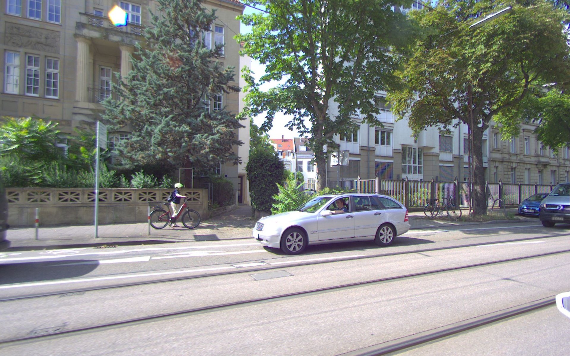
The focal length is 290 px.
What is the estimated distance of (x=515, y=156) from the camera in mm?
35107

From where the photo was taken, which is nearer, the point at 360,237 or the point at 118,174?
the point at 360,237

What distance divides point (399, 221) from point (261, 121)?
24.2 feet

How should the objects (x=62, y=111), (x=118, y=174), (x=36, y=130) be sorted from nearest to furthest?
(x=36, y=130), (x=118, y=174), (x=62, y=111)

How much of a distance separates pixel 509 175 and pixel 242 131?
32195 mm

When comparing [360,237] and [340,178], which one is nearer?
[360,237]

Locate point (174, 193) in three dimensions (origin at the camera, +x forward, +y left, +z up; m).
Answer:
(11.12, 4.28, -0.49)

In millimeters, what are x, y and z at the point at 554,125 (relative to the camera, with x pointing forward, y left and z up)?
(21527, -19710, 3855)

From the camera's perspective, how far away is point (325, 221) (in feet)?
24.0

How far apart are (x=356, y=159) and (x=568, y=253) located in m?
18.7

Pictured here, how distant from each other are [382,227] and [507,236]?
441 centimetres

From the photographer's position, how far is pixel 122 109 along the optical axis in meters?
12.1

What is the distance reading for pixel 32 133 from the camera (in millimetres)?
11915

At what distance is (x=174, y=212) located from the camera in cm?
1121

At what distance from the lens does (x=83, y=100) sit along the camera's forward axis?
15.2 metres

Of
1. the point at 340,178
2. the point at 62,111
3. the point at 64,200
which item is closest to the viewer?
the point at 64,200

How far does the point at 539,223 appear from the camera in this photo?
41.9 ft

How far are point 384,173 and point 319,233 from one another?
2101 centimetres

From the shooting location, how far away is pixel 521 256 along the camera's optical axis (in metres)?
6.46

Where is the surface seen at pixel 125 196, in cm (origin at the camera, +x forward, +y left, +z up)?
(1243, 689, -66)

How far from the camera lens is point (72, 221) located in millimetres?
11487

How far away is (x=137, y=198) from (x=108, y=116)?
3698mm
